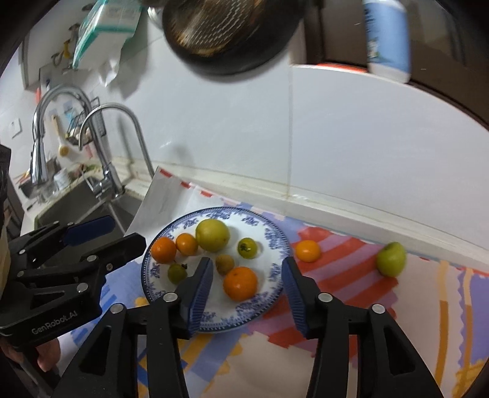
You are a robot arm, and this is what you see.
In which direction, rightward or leftward from the camera, would a sideways sweep of the large yellow-green fruit seen at x=211, y=232 bring it into contact with the green apple?
Rightward.
If we keep only the pixel columns to the right of the orange seen at x=240, y=283's center, is the green apple's center kept?
Yes.
